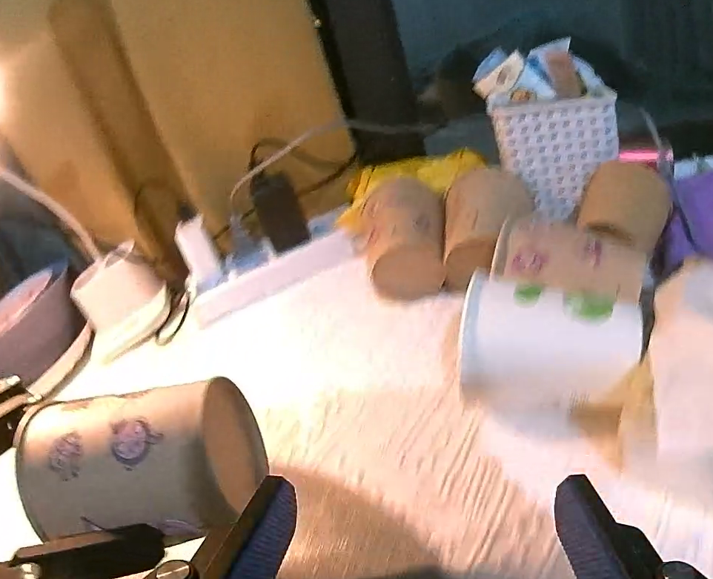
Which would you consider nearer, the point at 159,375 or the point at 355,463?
the point at 355,463

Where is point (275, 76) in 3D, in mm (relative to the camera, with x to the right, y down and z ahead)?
(-79, -196, 384)

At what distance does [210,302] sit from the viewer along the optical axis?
40.5 cm

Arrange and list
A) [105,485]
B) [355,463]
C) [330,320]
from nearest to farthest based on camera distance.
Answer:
[105,485], [355,463], [330,320]

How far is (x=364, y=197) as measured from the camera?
0.381m

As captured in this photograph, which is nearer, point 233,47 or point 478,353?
point 478,353

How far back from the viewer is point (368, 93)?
0.435 metres

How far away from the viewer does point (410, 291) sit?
0.333 m

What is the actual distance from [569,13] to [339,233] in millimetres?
384

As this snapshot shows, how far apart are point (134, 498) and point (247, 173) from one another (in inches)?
13.05

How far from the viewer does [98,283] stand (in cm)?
43.2

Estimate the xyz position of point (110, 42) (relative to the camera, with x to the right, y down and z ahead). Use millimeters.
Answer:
(-245, -246, 350)

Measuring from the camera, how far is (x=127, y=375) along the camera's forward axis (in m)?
0.385

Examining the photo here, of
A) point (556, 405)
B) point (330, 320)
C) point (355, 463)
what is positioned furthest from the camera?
point (330, 320)

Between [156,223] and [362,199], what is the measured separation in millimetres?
229

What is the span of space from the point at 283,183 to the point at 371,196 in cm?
8.7

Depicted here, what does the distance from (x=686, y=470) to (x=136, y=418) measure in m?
0.196

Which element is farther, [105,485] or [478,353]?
[478,353]

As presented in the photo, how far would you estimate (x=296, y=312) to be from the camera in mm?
380

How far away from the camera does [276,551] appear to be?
0.322 ft

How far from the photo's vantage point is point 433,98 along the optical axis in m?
0.465

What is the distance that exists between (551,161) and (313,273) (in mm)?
232

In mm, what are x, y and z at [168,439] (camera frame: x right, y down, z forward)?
(-54, 40, 116)
